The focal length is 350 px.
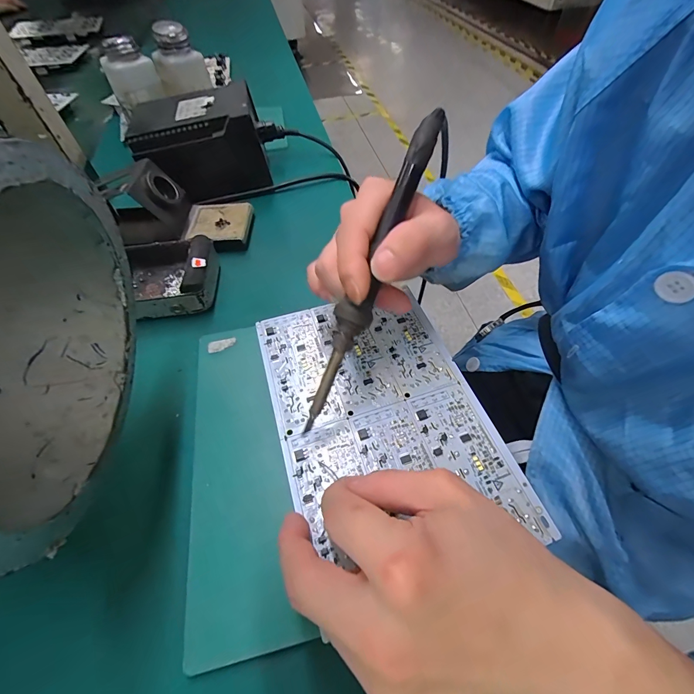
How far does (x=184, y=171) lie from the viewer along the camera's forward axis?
0.405m

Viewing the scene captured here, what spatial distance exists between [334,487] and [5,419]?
0.604ft

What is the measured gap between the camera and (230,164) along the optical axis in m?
0.415

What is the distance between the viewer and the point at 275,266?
386 millimetres

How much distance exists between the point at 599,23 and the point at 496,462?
297mm

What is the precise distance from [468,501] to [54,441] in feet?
0.741

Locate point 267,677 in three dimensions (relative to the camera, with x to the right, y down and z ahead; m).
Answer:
(-0.041, 0.170, 0.184)

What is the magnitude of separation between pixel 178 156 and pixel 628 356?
0.474 metres

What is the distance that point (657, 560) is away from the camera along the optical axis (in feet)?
0.953

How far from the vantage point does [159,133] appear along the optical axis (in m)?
0.373

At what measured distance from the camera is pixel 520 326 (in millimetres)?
451

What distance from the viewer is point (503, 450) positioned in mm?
218

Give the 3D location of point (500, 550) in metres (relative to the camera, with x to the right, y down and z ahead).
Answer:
(0.060, 0.079, 0.135)

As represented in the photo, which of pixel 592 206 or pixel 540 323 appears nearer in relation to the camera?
pixel 592 206

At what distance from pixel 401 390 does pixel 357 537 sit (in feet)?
0.404

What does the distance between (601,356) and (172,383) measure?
339 mm

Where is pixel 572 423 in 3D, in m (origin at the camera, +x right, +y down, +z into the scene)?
(0.220, 0.074, 0.329)

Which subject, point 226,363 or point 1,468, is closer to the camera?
point 1,468

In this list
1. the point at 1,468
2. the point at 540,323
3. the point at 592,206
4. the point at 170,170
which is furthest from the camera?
the point at 540,323

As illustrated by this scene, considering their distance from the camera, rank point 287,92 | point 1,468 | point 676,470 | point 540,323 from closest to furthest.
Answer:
point 1,468
point 676,470
point 540,323
point 287,92

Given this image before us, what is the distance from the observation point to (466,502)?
149mm

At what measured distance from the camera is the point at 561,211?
0.295 m
